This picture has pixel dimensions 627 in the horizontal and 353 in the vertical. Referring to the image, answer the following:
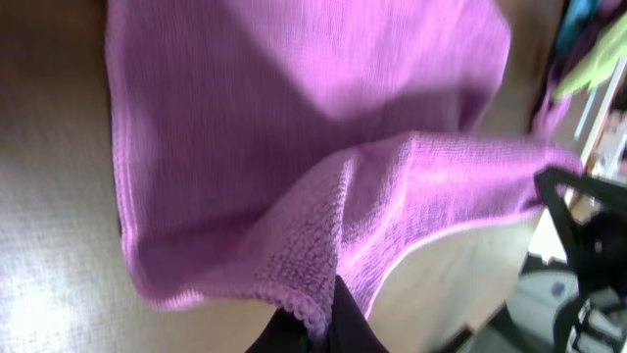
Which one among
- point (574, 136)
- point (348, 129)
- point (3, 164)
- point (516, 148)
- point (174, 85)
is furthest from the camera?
point (574, 136)

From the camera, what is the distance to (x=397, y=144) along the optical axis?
0.602 ft

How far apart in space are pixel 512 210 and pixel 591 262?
59 millimetres

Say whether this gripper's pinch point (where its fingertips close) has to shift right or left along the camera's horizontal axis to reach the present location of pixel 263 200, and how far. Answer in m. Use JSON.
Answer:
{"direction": "left", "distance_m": 0.027}

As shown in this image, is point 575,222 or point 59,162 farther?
point 575,222

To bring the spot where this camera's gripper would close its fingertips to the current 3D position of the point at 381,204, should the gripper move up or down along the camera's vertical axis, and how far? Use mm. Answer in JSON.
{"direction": "up", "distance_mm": 19}

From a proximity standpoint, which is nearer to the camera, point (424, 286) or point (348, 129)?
point (348, 129)

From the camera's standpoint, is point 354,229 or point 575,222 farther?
point 575,222

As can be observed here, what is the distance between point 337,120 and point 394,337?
0.992 ft

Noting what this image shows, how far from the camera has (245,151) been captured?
15.2 cm

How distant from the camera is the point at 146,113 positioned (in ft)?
0.384

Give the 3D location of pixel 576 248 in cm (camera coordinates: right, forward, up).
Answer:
(19.1, 23.1, -5.2)

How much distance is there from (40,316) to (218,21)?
0.129 metres

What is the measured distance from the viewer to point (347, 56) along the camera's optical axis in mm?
177

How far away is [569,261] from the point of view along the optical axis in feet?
0.777

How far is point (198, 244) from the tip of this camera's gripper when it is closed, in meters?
0.072

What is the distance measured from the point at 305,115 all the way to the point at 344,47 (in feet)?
0.141

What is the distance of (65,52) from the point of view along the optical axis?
9.7 centimetres

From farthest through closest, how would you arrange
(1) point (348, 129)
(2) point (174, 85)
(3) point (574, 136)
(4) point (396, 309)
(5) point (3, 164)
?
(3) point (574, 136) > (4) point (396, 309) > (1) point (348, 129) > (2) point (174, 85) > (5) point (3, 164)

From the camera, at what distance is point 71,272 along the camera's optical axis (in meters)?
0.118

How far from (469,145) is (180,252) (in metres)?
0.182

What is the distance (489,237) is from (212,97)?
0.533 meters

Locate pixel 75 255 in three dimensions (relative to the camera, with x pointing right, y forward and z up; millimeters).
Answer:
(-90, 117, -29)

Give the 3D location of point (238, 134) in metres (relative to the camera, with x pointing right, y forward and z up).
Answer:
(-0.036, 0.146, 0.019)

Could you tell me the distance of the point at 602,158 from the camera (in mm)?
1027

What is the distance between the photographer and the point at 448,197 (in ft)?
0.747

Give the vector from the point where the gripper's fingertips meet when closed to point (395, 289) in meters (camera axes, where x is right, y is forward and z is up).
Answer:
(0.083, 0.236, -0.084)
